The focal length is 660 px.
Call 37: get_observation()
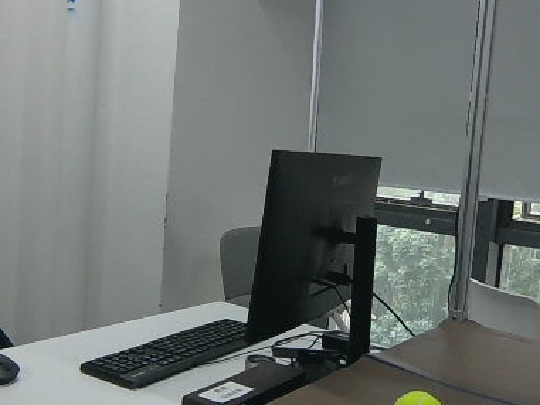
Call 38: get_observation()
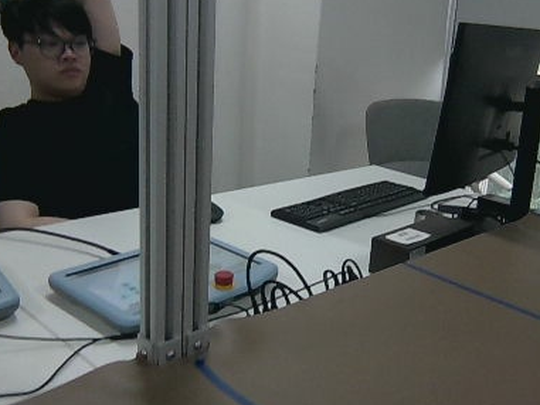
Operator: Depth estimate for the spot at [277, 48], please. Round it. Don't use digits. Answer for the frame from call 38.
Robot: Two hundred sixty centimetres.
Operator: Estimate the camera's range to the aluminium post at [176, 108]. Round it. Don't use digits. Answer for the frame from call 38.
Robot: Fifty-eight centimetres.
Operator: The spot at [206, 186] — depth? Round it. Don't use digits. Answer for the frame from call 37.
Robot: Two hundred fifty-three centimetres.
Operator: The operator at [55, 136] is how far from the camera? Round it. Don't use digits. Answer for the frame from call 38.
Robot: One hundred fifty-five centimetres.
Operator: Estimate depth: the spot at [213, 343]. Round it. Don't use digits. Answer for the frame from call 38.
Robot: Sixty-nine centimetres.
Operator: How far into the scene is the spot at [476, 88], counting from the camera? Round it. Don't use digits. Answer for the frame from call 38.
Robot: One hundred nineteen centimetres.
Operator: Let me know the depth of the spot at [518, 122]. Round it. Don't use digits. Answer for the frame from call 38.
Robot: One hundred forty-two centimetres.
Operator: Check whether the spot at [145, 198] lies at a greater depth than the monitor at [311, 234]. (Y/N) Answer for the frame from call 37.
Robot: Y.
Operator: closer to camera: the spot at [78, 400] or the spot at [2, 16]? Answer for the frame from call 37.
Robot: The spot at [78, 400].
